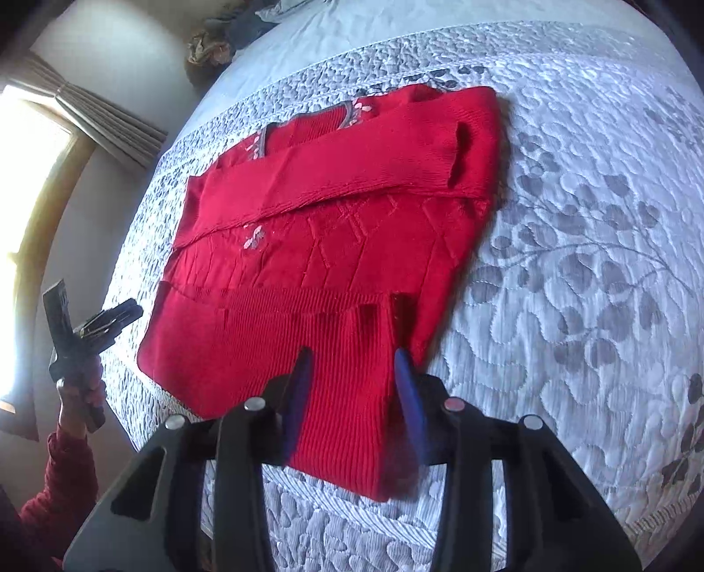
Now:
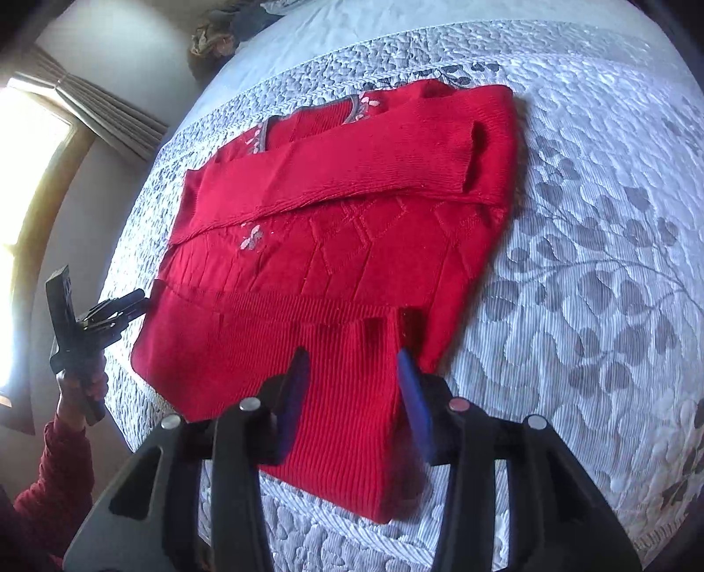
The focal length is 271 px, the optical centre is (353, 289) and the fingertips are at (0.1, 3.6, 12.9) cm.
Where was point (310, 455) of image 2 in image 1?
[311, 440]
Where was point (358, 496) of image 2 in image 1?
[357, 477]
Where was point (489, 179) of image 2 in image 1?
[472, 175]
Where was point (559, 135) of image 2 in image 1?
[540, 131]
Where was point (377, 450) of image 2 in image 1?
[374, 431]
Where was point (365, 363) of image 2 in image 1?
[361, 347]
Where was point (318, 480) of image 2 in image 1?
[319, 464]
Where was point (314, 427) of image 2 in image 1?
[315, 413]
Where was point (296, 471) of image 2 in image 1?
[299, 457]
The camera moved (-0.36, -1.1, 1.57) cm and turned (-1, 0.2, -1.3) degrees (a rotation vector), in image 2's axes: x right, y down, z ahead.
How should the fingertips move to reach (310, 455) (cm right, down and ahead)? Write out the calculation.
Match in image 1: (311, 440)
Lens distortion: too large to triangulate
Depth ≈ 15.2 cm
Right of the camera ≈ -2.8 cm
Down from the camera ≈ 11.0 cm
From the fingertips = (right, down, depth) − fingertips = (-2.8, 11.0, 15.2) − (0.1, 3.6, 12.9) = (-2.9, 7.4, 2.3) cm
Between the fingers? no
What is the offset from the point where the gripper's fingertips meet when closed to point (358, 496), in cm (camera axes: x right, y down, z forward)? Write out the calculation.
Match in image 1: (357, 477)
Lens distortion: too large to triangulate
Depth ≈ 12.6 cm
Right of the camera ≈ 0.3 cm
Down from the camera ≈ 12.3 cm
From the fingertips = (right, down, depth) − fingertips = (0.3, 12.3, 12.6) − (0.1, 3.6, 12.9) = (0.2, 8.7, -0.3) cm
Between the fingers? no
